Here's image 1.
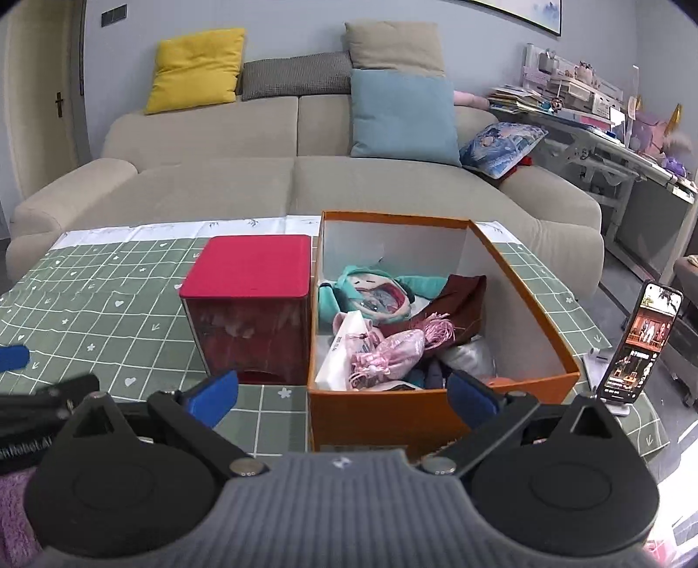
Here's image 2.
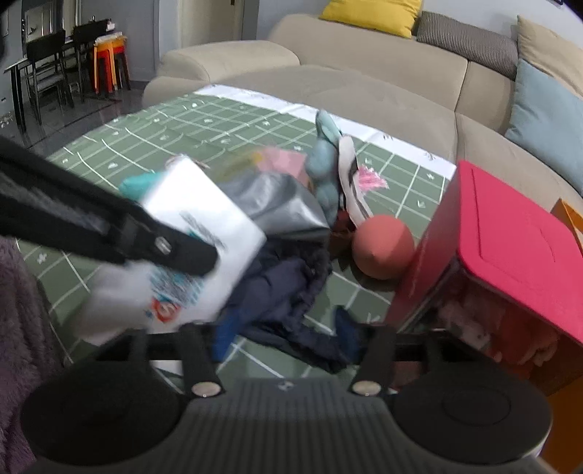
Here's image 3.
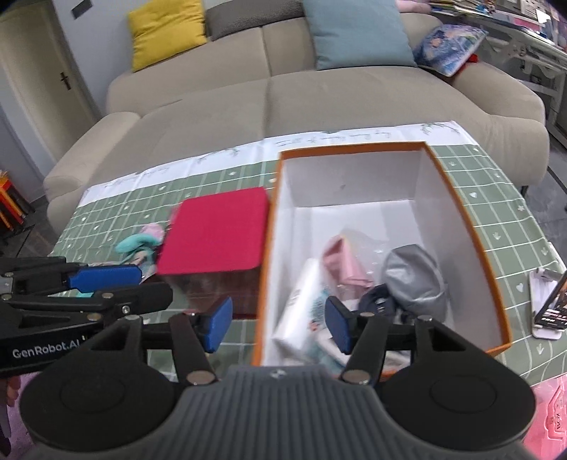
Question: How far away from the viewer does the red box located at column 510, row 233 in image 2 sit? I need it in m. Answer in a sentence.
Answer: The distance from the camera to the red box located at column 510, row 233 in image 2 is 0.102 metres.

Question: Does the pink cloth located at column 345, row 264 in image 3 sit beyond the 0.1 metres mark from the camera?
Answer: Yes.

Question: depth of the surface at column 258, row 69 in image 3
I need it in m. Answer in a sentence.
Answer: The depth of the surface at column 258, row 69 in image 3 is 1.045 metres.

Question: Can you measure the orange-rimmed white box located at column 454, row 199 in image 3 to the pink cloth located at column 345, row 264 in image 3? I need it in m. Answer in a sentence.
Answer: In the real scene, the orange-rimmed white box located at column 454, row 199 in image 3 and the pink cloth located at column 345, row 264 in image 3 are separated by 0.146 metres, point to point.

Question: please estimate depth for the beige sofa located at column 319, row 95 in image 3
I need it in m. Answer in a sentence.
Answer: The picture puts the beige sofa located at column 319, row 95 in image 3 at a depth of 0.733 metres.

